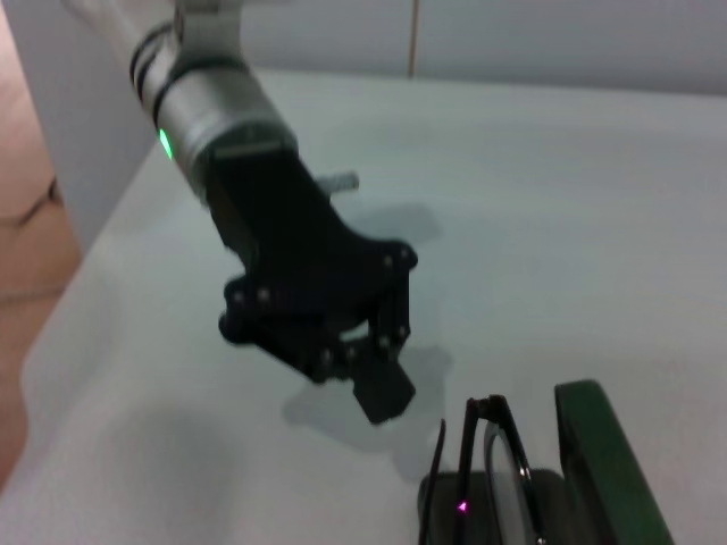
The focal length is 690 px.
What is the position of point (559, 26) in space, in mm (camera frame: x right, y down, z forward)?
(164, -216, 604)

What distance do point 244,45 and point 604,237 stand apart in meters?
0.360

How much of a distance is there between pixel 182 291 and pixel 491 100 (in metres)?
0.344

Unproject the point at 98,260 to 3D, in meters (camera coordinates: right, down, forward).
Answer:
(-0.162, -0.009, 0.412)

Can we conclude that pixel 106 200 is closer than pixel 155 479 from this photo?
No

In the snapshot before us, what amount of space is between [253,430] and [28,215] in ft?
4.790

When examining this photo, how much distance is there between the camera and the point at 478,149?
546 millimetres

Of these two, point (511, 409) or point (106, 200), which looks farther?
point (106, 200)

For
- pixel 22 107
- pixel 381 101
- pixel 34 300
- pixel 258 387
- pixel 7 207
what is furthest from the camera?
pixel 22 107

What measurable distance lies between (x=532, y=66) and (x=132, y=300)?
423 millimetres

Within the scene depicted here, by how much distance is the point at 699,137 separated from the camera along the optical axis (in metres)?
0.586

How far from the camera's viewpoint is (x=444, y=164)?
0.526m

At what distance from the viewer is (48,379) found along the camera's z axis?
343 millimetres

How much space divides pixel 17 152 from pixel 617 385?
5.832 feet

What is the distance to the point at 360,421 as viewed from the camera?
33.7cm

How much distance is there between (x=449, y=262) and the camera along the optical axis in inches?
17.21

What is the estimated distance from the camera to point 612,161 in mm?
547

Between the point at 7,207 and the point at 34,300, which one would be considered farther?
the point at 7,207

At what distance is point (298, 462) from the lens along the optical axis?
31.7 centimetres

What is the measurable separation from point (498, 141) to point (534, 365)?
0.241m

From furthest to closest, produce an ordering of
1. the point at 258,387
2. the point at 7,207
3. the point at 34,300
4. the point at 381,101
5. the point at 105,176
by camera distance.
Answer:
the point at 7,207, the point at 34,300, the point at 105,176, the point at 381,101, the point at 258,387

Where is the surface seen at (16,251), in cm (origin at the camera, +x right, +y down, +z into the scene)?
(-75.6, -5.0, 148.1)

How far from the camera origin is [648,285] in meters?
0.434
